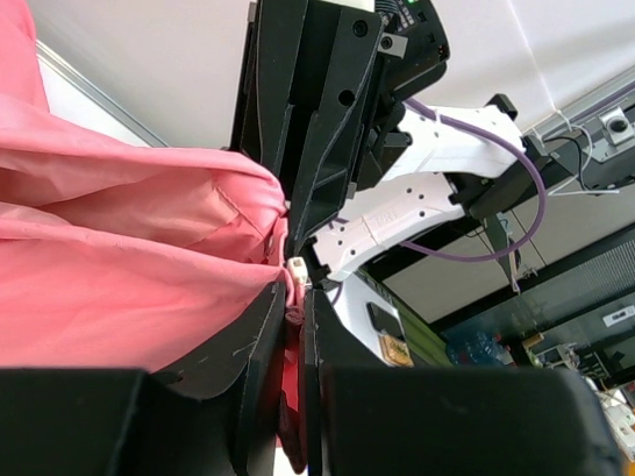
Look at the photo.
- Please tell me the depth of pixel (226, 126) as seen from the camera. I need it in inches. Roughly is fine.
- 31in.
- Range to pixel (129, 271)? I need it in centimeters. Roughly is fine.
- 17cm.
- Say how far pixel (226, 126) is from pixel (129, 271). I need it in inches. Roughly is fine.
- 26in.
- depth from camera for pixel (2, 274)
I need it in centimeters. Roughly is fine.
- 17cm.
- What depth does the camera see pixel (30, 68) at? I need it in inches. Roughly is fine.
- 20in.
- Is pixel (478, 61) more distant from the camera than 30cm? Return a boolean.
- True
